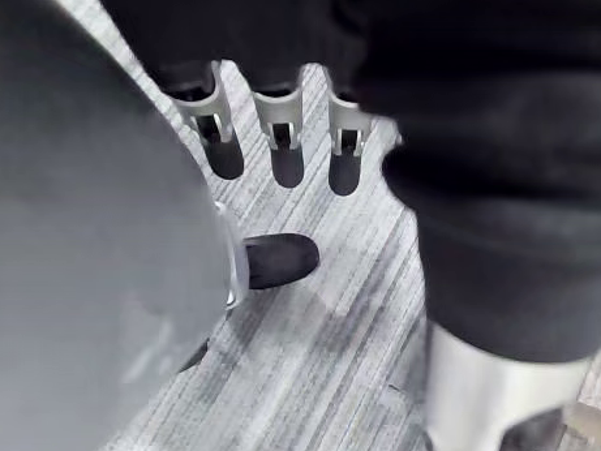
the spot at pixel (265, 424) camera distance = 49.8 cm
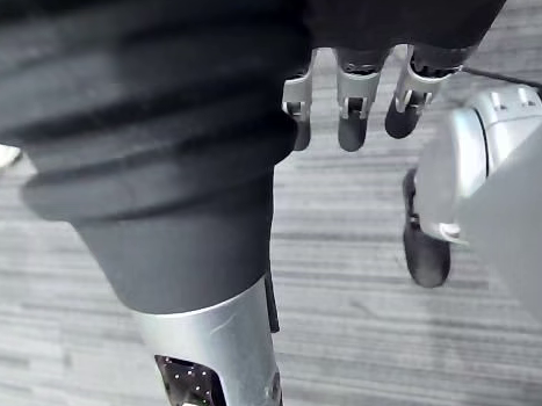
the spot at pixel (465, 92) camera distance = 55.9 cm
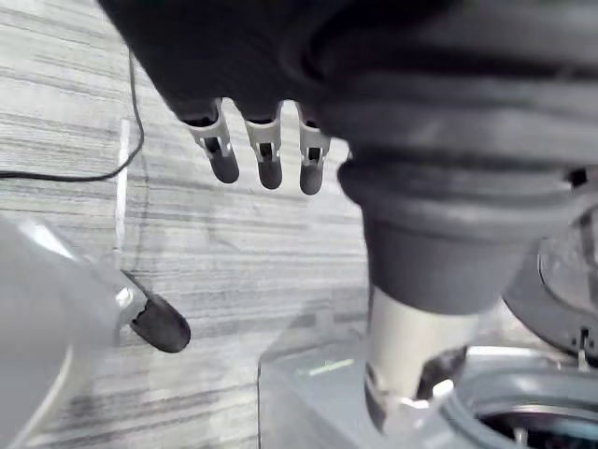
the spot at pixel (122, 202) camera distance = 52.4 cm
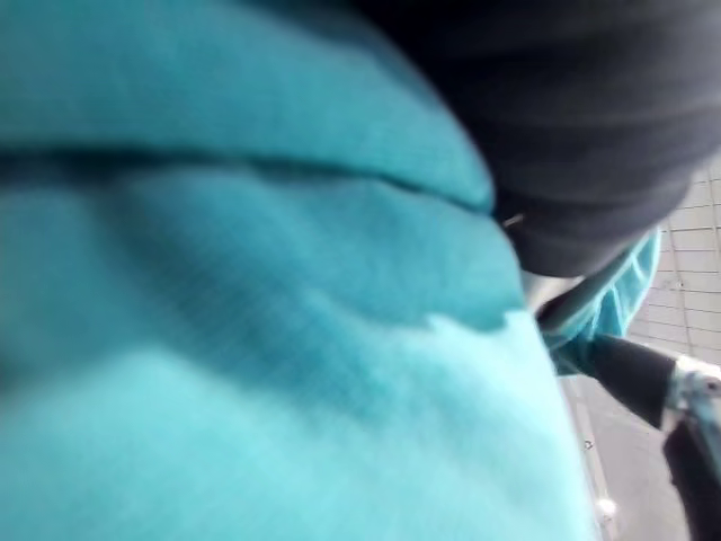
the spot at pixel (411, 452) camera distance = 6.8 cm
